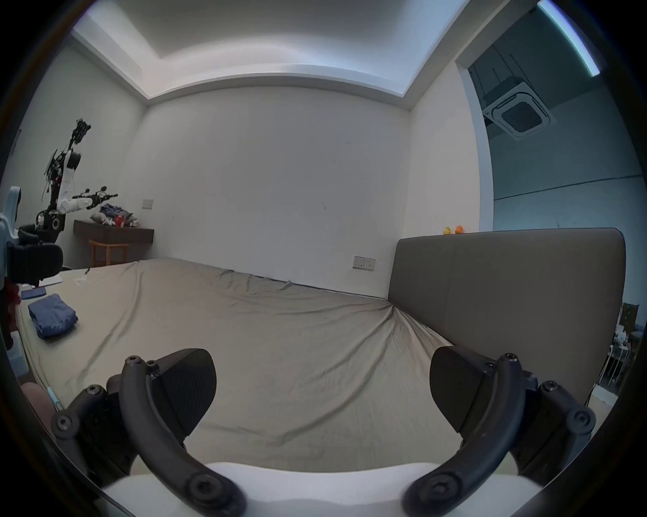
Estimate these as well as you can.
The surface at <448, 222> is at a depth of 90.7cm.
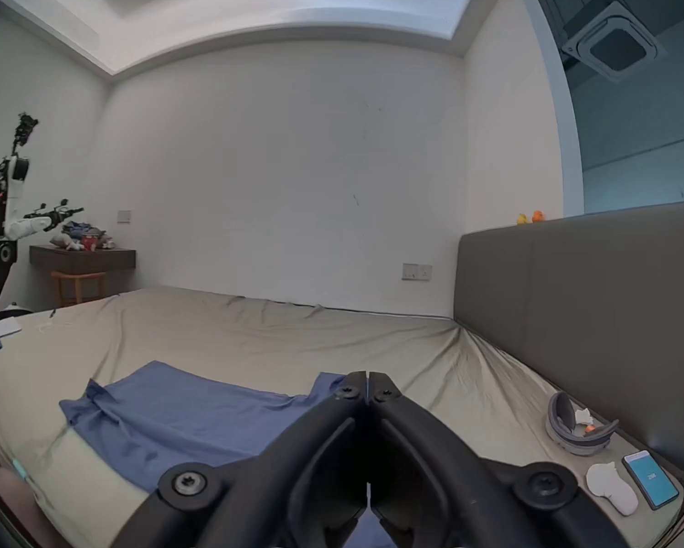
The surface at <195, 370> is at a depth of 60.5cm.
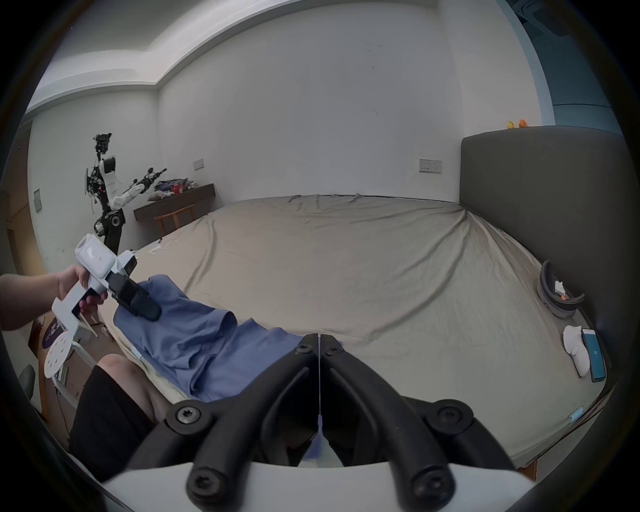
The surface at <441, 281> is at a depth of 39.0cm.
